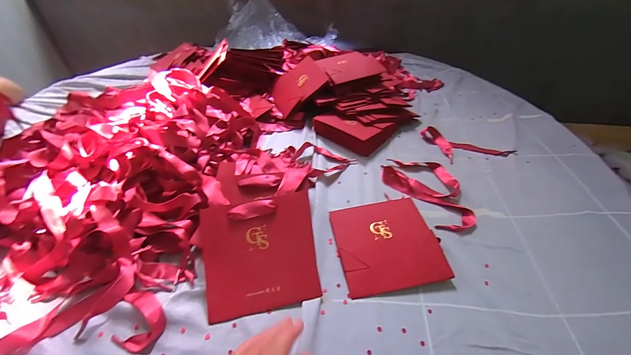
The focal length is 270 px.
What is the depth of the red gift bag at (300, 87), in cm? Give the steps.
Opposite edges: (275, 104), (318, 65)
Actual size ≈ 14.1 cm
Size in pixels = √((318 - 275)² + (104 - 65)²) = 58 px
Distance = focal length × actual size / size in pixels = 270 × 14.1 / 58 = 65.6 cm
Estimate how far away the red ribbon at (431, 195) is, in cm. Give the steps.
Opposite edges: (388, 159), (470, 228)
Actual size ≈ 19.1 cm
Size in pixels = √((470 - 388)² + (228 - 159)²) = 107 px
Distance = focal length × actual size / size in pixels = 270 × 19.1 / 107 = 48.2 cm
